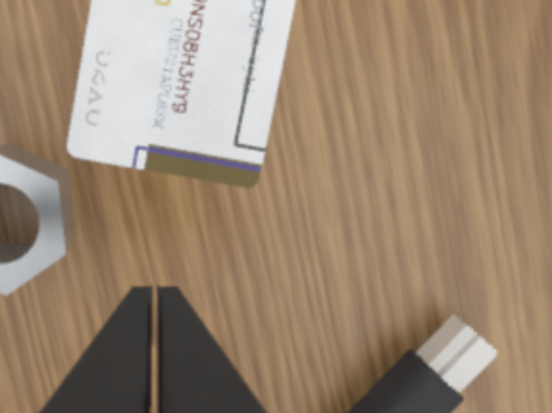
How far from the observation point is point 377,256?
0.535ft

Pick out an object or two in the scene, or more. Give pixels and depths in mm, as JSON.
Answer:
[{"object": "card", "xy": [191, 12], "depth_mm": 134}, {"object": "plug", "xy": [404, 406], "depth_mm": 160}]

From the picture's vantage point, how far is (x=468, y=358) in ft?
0.53

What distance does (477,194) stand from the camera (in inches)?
6.51

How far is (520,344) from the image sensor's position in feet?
0.59
